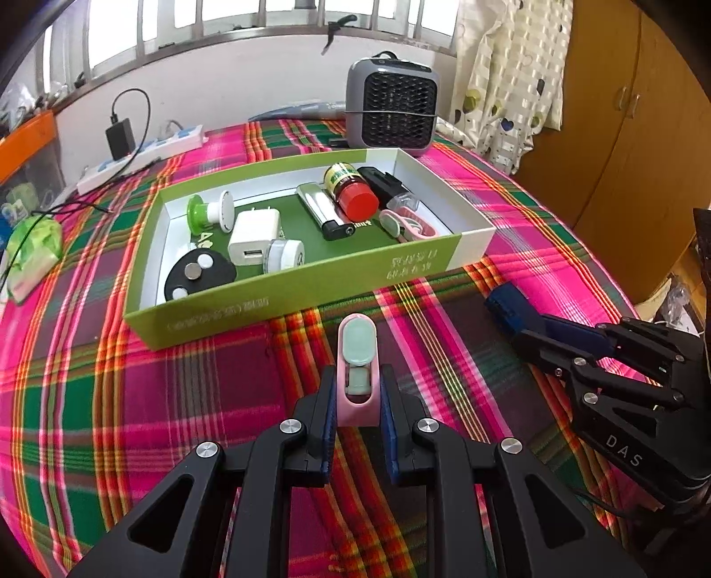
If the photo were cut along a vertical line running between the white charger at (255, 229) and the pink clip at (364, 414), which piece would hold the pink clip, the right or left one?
Right
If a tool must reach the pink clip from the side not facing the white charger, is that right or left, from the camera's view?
Right
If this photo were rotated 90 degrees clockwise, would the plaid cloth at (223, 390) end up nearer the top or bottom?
Top
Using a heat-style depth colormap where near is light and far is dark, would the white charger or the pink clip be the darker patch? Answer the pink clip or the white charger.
The white charger
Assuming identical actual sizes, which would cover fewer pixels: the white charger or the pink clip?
The white charger
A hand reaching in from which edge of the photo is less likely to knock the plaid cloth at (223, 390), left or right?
Right
